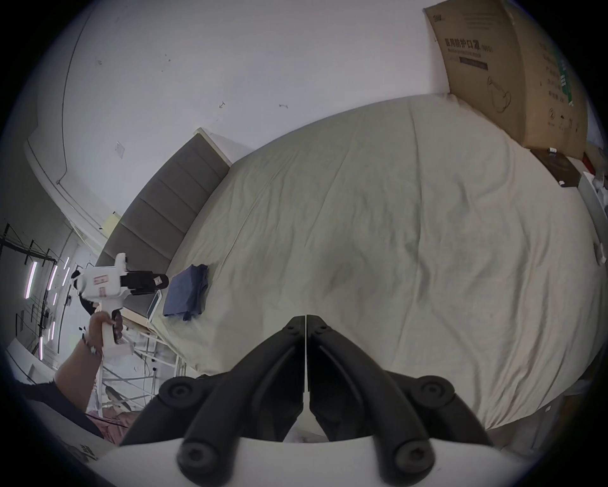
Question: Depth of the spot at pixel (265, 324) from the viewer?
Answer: 32 cm from the camera.

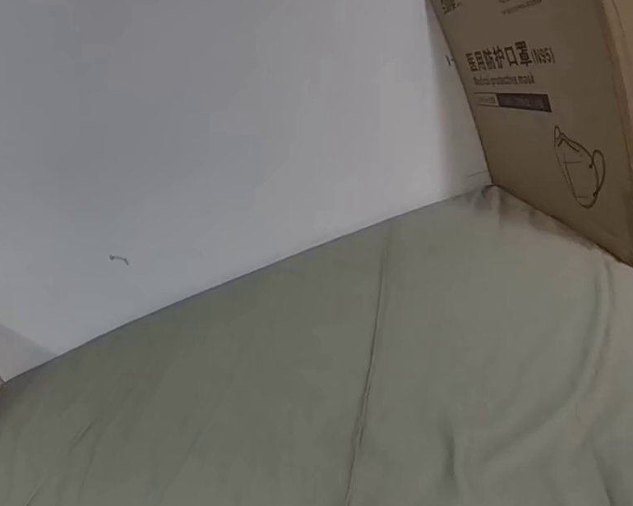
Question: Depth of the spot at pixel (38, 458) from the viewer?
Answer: 64 cm from the camera.

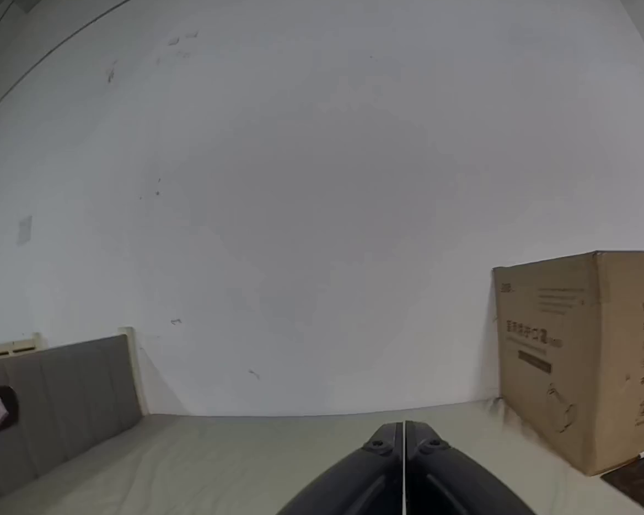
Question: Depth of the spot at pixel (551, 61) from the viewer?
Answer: 106 cm from the camera.

